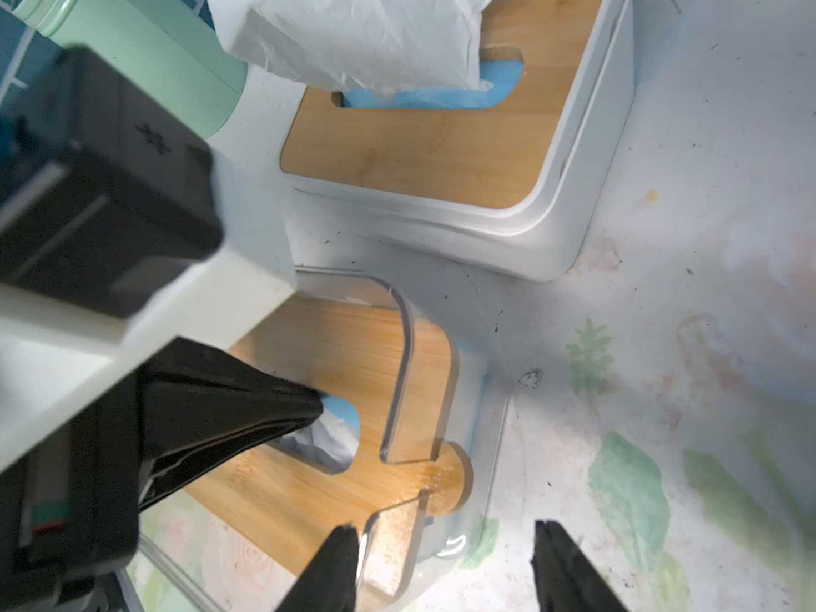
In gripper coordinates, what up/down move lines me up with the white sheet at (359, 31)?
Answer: 12.0 centimetres up
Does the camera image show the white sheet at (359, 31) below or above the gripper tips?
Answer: above
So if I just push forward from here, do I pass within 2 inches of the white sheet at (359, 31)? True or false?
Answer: false
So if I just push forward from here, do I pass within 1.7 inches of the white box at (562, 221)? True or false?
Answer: false
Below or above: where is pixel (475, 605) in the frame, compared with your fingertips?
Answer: below
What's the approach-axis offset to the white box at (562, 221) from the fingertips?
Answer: 10.7 centimetres
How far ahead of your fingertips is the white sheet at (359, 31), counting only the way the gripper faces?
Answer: 12.9 centimetres
